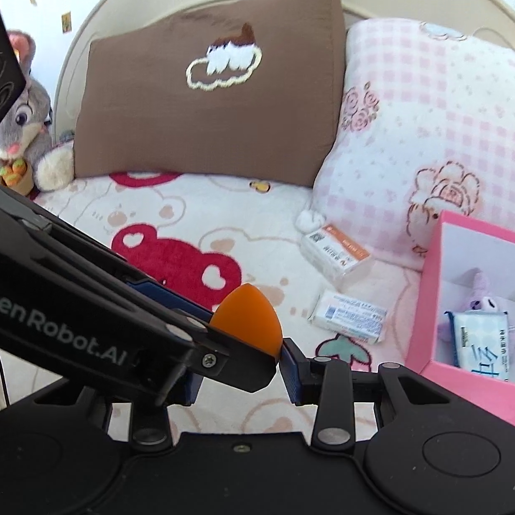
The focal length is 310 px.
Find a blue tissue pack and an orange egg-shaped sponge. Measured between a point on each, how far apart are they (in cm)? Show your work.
Blue tissue pack: at (479, 333), depth ≈ 25.2 cm
Orange egg-shaped sponge: at (247, 316), depth ≈ 13.1 cm
Difference in the image plane ≈ 25.0 cm
Depth difference = 25.2 - 13.1 = 12.1 cm
Total distance = √(difference in the image plane² + depth difference²) = √(25.0² + 12.1²) = 27.8 cm
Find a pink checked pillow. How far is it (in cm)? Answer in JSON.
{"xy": [451, 121], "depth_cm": 30.5}
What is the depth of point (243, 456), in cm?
5.2
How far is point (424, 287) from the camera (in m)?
0.318
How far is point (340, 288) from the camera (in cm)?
37.3
